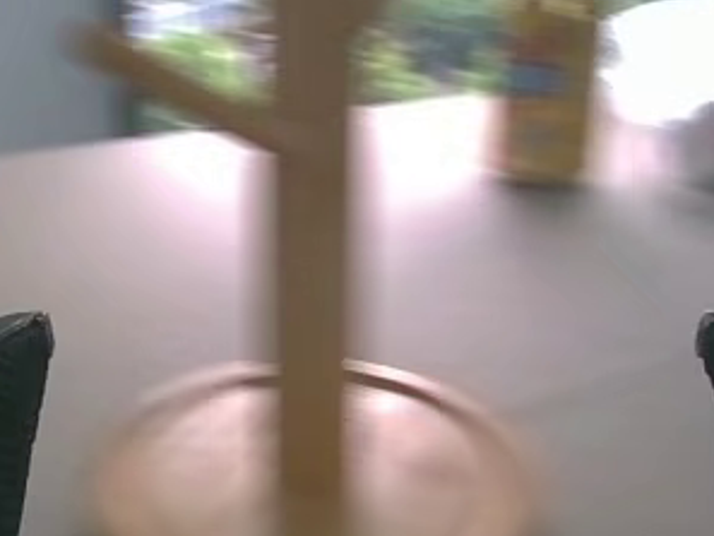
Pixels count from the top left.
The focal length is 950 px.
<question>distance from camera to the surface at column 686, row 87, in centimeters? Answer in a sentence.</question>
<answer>Measured from the camera, the surface at column 686, row 87 is 55.5 centimetres away.</answer>
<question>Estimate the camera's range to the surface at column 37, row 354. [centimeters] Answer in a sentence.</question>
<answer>The camera sees the surface at column 37, row 354 at a depth of 9.6 centimetres.</answer>
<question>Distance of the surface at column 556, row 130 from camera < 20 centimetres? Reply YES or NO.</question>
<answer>NO</answer>
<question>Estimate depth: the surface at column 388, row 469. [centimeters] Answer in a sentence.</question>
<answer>Looking through the camera, the surface at column 388, row 469 is about 25.9 centimetres away.</answer>
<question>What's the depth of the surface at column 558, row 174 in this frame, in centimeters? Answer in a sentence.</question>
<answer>The depth at the surface at column 558, row 174 is 53.6 centimetres.</answer>
